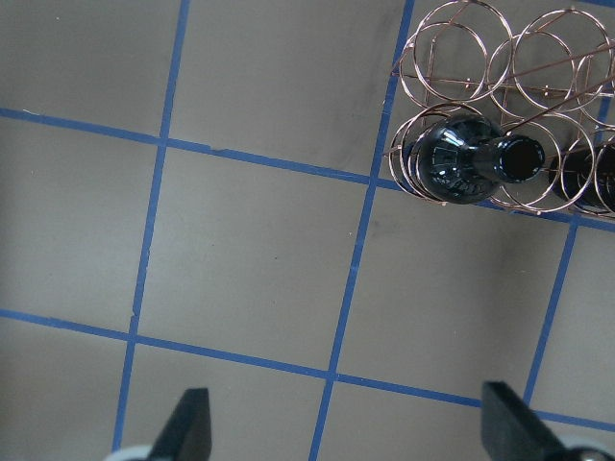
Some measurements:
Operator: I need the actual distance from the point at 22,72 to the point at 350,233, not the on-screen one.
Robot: 41.6 centimeters
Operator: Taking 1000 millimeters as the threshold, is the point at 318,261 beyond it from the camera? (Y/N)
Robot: N
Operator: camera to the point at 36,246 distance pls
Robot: 52.5 centimeters
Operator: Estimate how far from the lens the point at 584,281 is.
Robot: 51.8 centimeters
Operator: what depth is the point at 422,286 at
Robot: 52.2 centimeters
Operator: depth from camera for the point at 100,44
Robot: 49.5 centimeters
